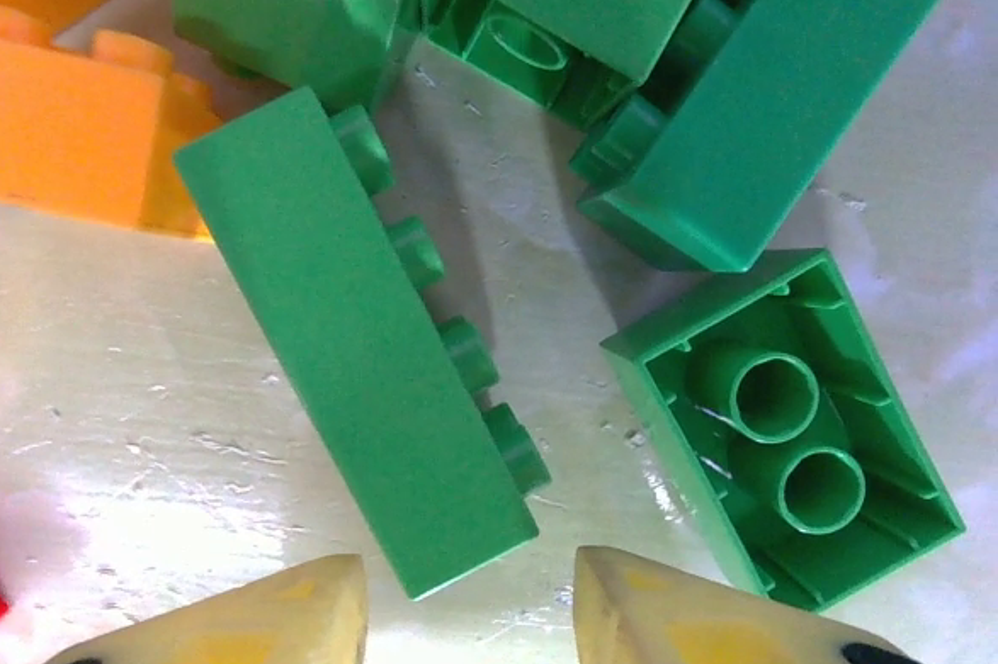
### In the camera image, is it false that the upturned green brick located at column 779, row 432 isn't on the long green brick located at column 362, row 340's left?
no

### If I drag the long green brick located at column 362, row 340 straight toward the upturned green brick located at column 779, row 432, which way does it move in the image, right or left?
right

